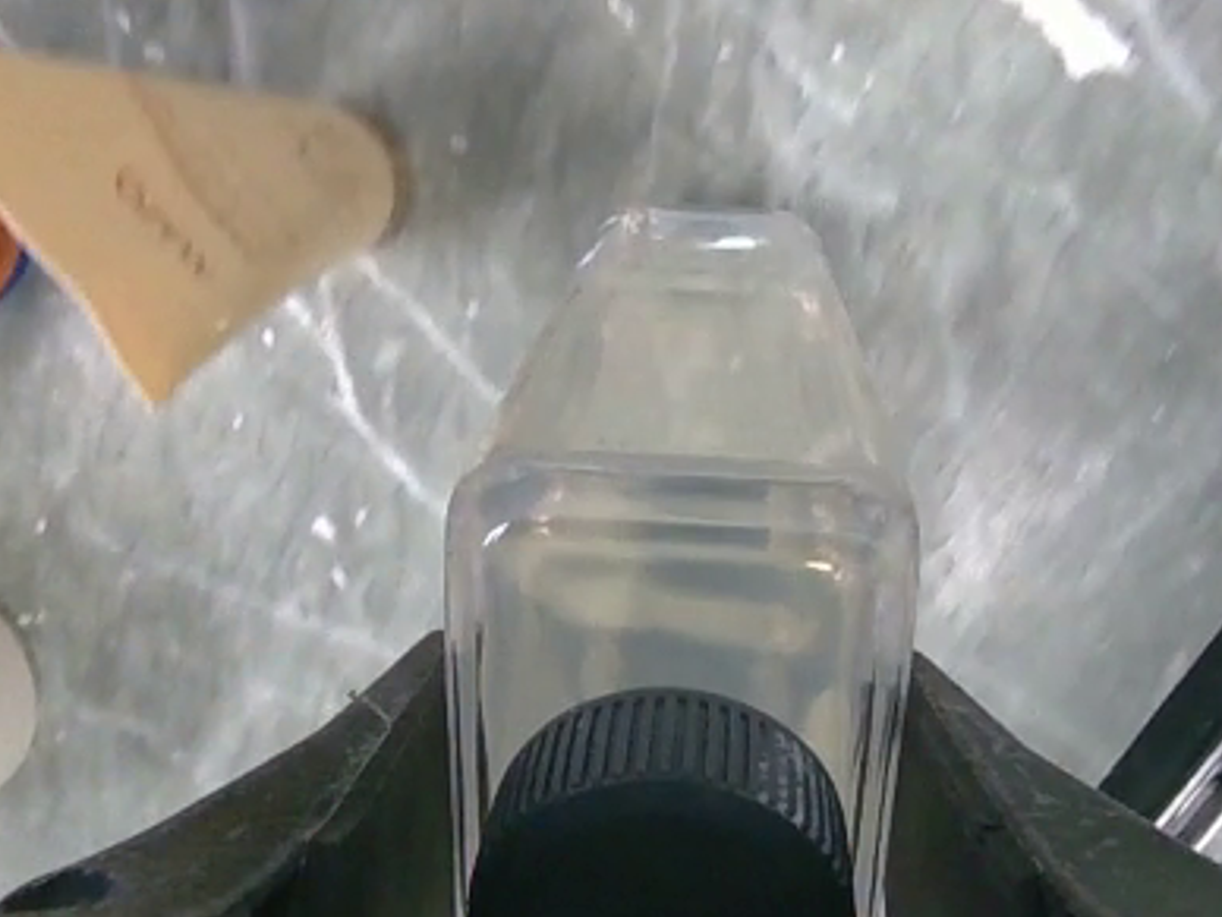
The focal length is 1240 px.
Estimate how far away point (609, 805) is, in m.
0.104
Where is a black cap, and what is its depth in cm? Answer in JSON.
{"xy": [656, 902], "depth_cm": 10.7}
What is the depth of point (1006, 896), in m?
0.079
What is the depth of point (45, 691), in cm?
32.2
